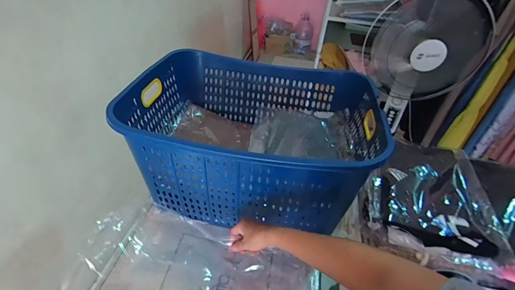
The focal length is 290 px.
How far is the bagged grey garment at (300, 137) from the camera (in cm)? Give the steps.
Edges: (251, 132), (350, 137)
Real size: about 27.5 cm
Apparent size = sqrt((350 - 251)^2 + (137 - 132)^2) = 99 px
Distance from the camera = focal length * real size / apparent size = 290 * 27.5 / 99 = 80.6 cm
